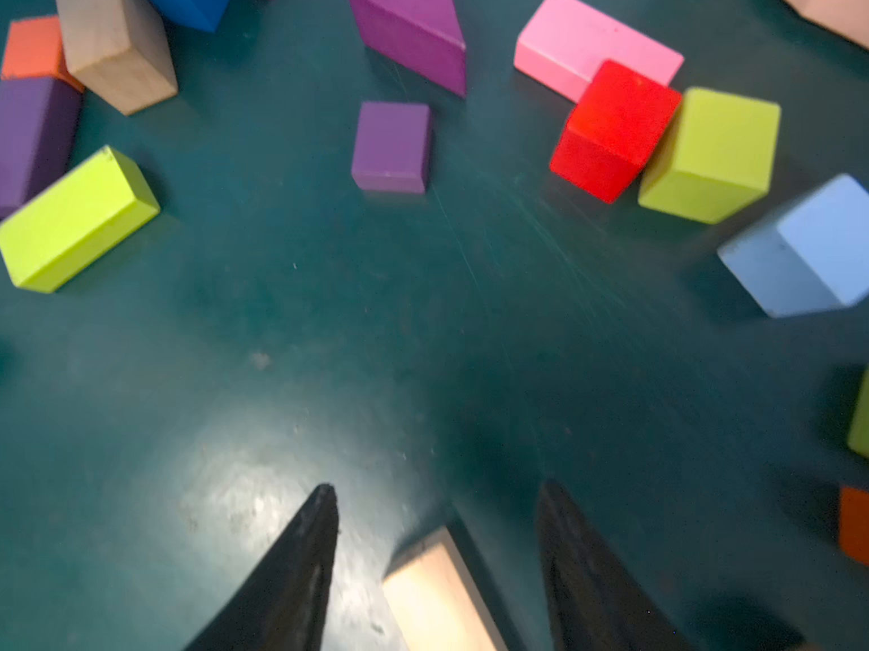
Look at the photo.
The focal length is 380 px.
If a card slides sideways across the lens and the small purple cube seen at 392,125 is still visible after the red block seen at 622,113 is hidden, which side did the card come from, right or left?
A: right B: left

A

If the photo were rotated 180 degrees, which side of the red block seen at 622,113 would the small purple cube seen at 392,125 be on, right or left?
A: right B: left

A

